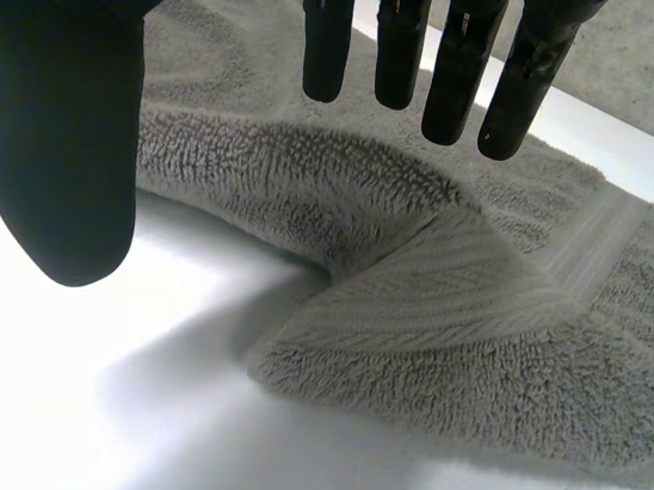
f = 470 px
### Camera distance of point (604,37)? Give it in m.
0.564 meters

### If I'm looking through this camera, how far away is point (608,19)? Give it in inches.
21.9 inches

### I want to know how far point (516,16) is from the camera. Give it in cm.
61.6 centimeters

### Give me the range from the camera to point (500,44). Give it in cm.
63.9 centimeters

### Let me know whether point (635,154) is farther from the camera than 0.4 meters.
yes

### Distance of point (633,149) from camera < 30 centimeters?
no

